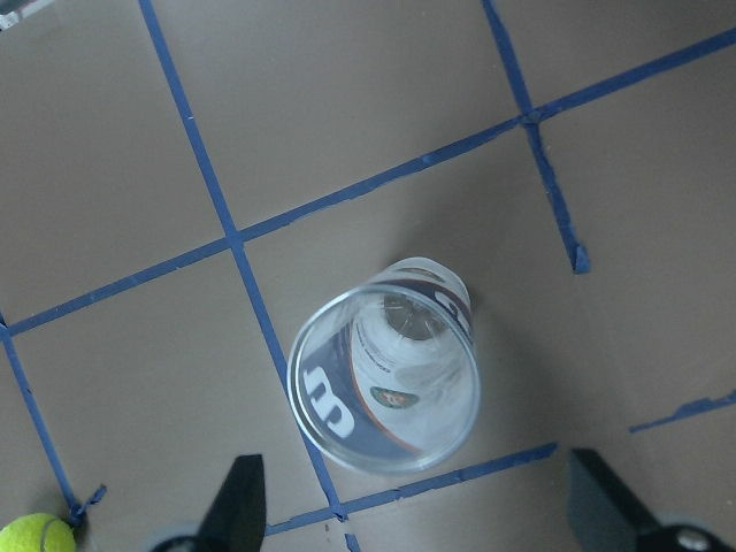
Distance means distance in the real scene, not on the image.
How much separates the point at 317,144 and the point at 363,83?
0.187ft

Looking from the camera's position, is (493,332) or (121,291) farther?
(121,291)

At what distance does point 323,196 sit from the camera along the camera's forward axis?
0.41m

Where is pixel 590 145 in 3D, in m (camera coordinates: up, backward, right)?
(0.092, -0.378, 0.155)

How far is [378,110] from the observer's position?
401 millimetres

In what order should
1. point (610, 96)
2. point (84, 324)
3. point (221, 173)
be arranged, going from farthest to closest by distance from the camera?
point (84, 324), point (221, 173), point (610, 96)

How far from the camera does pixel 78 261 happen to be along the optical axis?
0.46m

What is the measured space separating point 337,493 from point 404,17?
376 millimetres

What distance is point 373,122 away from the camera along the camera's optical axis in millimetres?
402

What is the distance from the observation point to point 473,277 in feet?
1.32

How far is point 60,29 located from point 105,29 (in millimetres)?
42

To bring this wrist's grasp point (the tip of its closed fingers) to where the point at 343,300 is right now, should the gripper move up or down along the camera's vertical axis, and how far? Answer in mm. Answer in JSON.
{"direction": "up", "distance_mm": 47}

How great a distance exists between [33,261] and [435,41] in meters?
0.39

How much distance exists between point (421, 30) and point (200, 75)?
176 millimetres

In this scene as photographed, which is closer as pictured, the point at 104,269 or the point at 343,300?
the point at 343,300

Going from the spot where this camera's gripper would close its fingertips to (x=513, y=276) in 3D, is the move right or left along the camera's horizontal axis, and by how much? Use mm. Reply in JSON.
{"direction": "right", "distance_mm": 93}

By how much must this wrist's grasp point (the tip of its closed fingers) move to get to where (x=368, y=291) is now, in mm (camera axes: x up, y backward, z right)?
(51, -79, -14)

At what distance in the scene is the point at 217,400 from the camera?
44.8 centimetres

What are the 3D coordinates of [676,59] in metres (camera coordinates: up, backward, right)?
(0.148, -0.362, 0.208)

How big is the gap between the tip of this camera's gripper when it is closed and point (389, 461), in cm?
7.3

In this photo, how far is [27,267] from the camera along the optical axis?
0.47 meters

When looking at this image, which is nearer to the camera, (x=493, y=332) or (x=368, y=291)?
(x=368, y=291)

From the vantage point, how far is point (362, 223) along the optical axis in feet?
1.35

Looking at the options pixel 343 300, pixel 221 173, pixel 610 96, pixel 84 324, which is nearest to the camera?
pixel 343 300

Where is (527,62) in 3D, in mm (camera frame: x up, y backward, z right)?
(152, -379, 110)

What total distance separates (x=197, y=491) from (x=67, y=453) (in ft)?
0.42

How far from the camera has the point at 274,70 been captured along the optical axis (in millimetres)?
411
